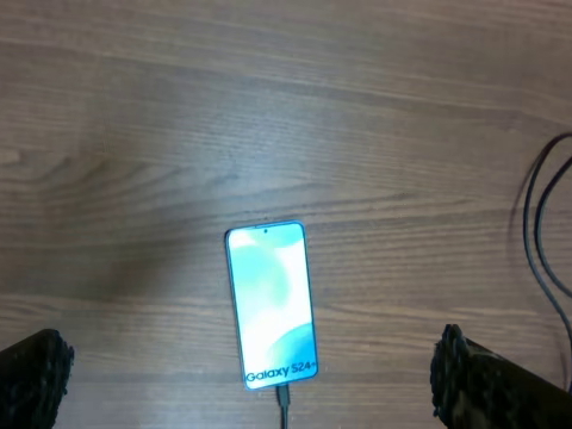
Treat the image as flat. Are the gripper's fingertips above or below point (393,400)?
above
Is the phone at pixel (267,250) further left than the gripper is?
no
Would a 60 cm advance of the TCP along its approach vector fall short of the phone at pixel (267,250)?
no
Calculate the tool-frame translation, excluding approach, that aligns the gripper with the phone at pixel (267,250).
1.2 cm right and 11.9 cm down
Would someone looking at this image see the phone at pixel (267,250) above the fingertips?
yes
